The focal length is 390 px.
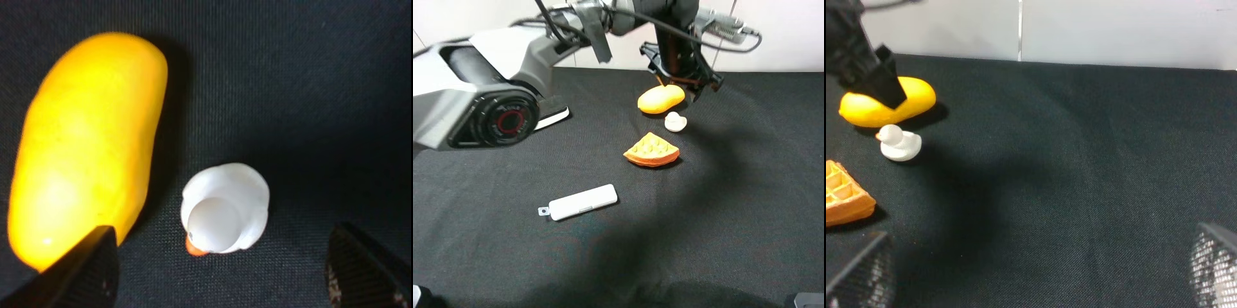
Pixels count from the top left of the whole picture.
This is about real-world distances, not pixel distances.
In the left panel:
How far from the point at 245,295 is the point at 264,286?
0.011 meters

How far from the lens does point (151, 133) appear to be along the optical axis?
191 mm

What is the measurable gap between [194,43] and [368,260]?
156 millimetres

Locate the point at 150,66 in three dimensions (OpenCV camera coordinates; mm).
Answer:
(-27, -42, 182)

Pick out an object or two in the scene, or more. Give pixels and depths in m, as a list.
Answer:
- mango (84, 141): 0.167 m

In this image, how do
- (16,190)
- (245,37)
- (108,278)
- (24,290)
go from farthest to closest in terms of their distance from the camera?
(245,37)
(16,190)
(108,278)
(24,290)

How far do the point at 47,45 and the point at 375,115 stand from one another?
186 mm

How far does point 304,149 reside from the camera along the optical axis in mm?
218

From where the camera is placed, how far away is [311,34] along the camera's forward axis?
0.712 ft

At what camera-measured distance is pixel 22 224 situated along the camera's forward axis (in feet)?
0.556

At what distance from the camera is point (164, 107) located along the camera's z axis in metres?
0.218

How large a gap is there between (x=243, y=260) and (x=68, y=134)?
116mm

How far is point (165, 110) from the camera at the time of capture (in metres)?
0.218

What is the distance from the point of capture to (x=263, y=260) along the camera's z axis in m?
0.219

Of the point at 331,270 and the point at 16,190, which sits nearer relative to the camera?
the point at 331,270

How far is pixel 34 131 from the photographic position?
17.0cm

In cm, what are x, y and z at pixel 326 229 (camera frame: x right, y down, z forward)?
(6.5, 4.1, 21.8)

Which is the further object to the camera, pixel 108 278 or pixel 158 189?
pixel 158 189
